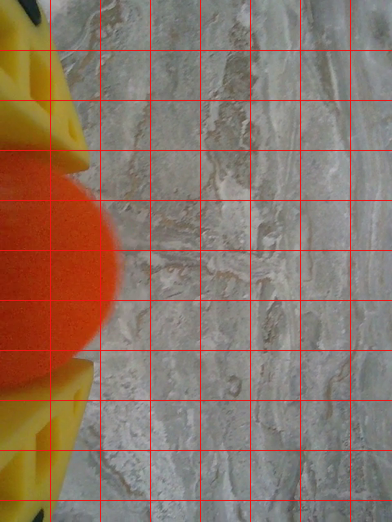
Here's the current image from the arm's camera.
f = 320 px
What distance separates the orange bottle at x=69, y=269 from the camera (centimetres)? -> 7
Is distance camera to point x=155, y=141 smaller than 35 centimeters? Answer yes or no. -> Yes.
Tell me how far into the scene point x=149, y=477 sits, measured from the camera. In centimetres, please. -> 19
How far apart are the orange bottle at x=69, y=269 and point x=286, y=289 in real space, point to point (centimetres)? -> 19
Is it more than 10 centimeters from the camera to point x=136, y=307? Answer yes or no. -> Yes.
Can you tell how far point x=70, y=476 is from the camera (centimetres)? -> 17
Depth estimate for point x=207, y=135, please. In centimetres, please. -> 22
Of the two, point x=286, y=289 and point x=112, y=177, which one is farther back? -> point x=286, y=289
